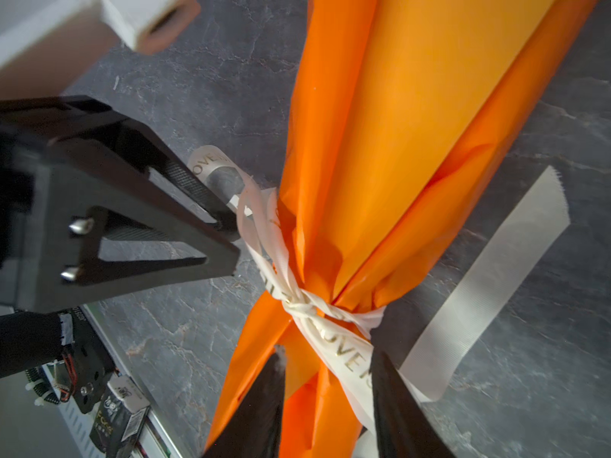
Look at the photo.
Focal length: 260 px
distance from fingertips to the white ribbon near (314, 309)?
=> Approx. 1.4 in
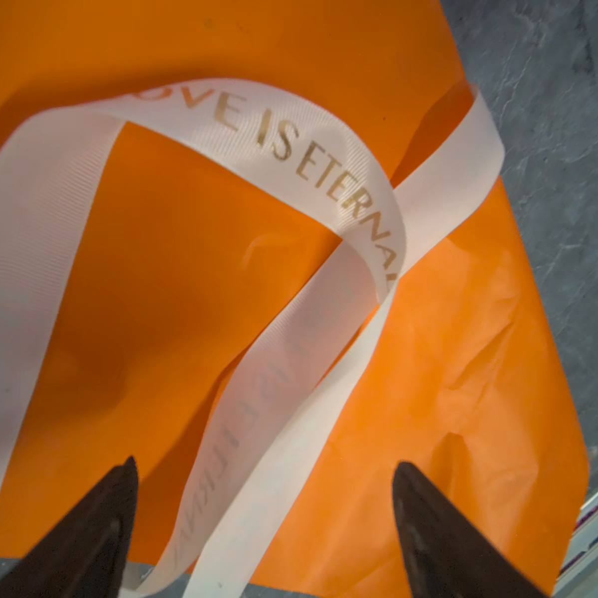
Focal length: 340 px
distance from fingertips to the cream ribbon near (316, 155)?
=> Approx. 3.5 in
